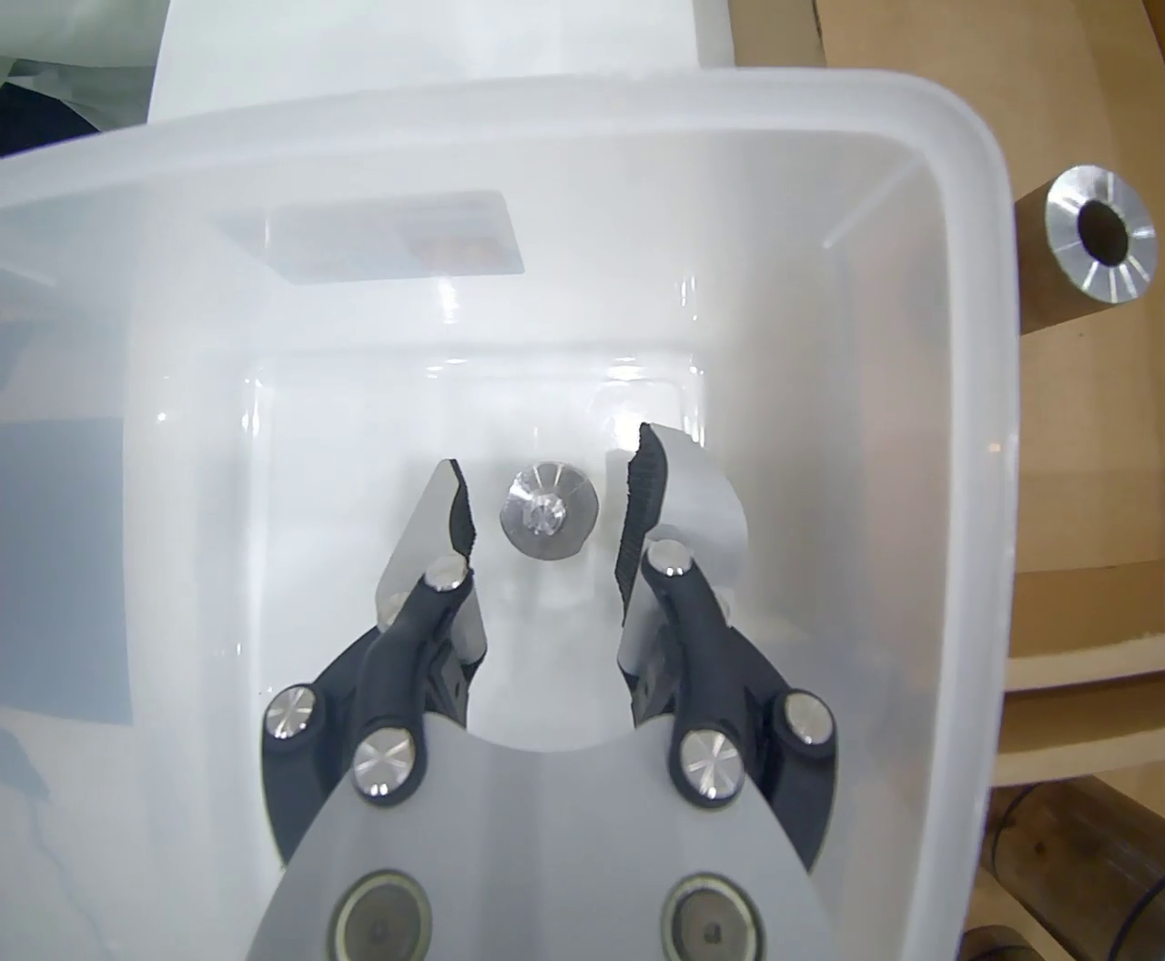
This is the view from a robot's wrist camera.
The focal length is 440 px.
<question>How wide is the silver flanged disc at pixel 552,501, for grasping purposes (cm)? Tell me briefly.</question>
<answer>2 centimeters or so.</answer>
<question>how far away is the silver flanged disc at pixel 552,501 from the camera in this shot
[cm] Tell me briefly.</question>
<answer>11 centimeters.</answer>
